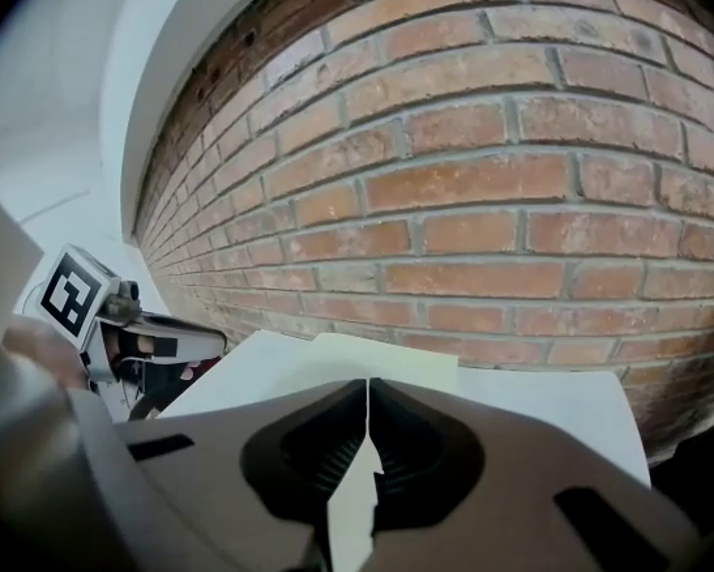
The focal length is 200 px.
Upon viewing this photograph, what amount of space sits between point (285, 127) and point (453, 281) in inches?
12.87

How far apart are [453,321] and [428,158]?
0.214 m

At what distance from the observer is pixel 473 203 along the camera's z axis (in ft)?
0.605

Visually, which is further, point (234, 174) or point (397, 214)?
point (234, 174)

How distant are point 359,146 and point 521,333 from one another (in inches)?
12.77

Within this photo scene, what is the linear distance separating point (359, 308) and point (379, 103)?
0.292m

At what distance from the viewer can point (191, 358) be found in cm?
15.5

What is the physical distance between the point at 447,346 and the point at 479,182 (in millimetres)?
235

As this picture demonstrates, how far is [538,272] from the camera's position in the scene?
7.01 inches

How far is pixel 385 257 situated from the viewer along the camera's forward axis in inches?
10.46

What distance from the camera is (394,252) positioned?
0.839 feet

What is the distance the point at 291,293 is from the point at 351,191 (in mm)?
248

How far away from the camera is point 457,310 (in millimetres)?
250

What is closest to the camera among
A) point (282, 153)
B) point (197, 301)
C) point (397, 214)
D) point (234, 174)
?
point (397, 214)

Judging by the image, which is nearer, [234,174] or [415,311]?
[415,311]

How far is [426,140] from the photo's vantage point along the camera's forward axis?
17.6cm

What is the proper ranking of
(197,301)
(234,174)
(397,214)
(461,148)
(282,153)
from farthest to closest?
(197,301), (234,174), (282,153), (397,214), (461,148)

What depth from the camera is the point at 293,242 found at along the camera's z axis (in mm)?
333

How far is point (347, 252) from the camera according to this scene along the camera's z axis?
0.290 meters

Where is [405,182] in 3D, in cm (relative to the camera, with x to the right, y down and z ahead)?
(5.5, -12.0, 20.8)

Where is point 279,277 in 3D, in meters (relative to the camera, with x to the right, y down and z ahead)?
(-0.160, -0.017, 0.397)

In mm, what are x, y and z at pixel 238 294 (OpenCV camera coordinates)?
(-350, 25, 535)
